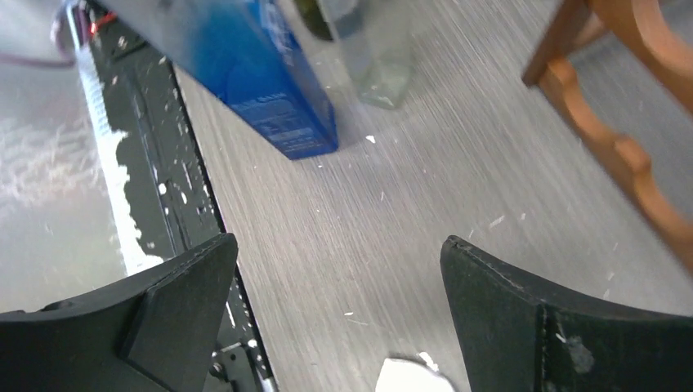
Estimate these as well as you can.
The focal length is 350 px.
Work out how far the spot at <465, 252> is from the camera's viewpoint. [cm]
It's roughly 12 centimetres from the lens.
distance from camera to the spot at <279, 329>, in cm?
It's roughly 37 centimetres from the lens.
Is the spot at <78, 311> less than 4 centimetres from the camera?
no
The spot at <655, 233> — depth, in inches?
12 inches from the camera.
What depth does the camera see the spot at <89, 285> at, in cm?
Close to 42 centimetres.
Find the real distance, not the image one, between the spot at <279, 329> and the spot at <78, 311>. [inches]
Around 12 inches, point to point.
